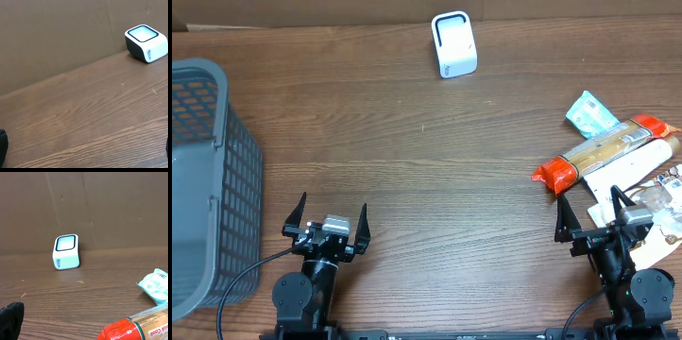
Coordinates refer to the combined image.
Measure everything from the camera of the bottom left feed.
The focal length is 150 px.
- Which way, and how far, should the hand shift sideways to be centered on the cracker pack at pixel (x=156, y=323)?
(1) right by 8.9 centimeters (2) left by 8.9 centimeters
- 1
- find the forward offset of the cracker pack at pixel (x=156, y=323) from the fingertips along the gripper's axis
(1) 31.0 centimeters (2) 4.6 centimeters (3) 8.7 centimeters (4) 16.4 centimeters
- 3
